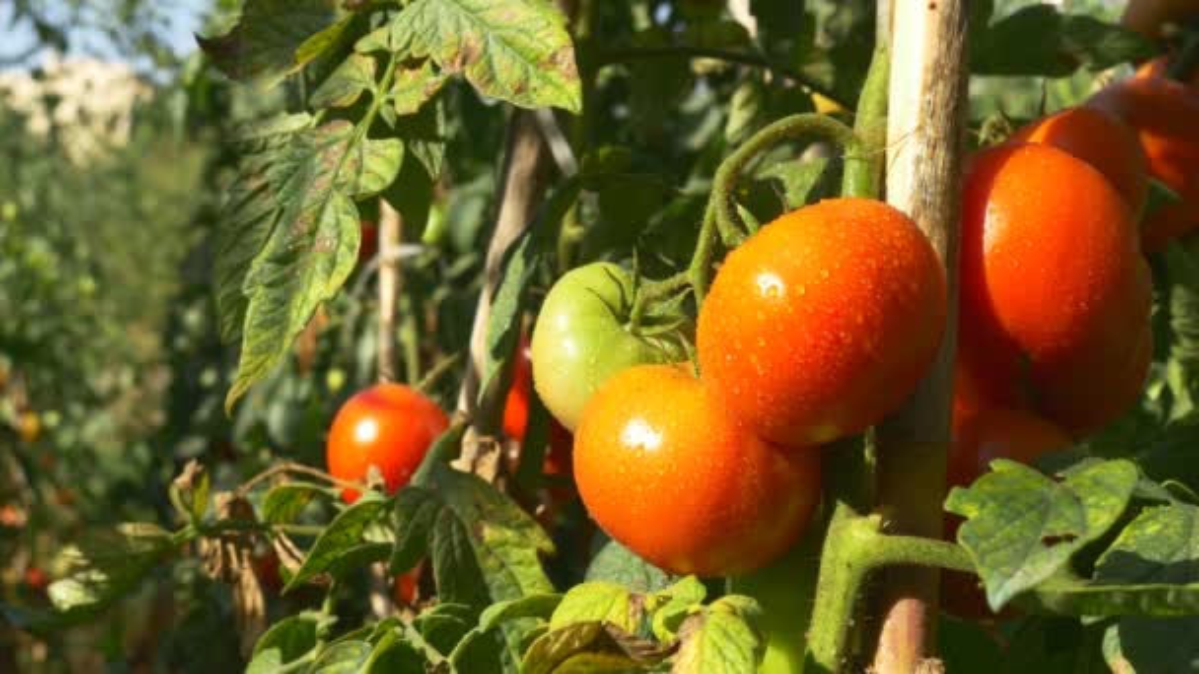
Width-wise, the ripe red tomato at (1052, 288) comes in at 5.3 centimeters.
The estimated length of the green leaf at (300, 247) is 8.9 centimeters.
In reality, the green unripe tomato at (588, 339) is 4.9 centimeters wide.
